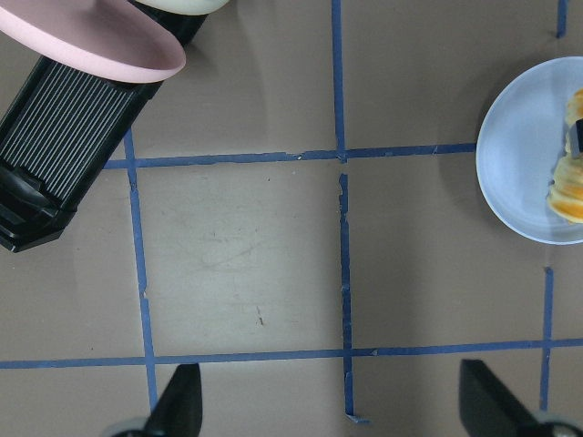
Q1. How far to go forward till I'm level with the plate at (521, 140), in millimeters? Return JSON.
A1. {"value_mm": 330}

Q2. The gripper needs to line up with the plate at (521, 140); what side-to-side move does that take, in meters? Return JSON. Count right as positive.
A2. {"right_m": 0.240}

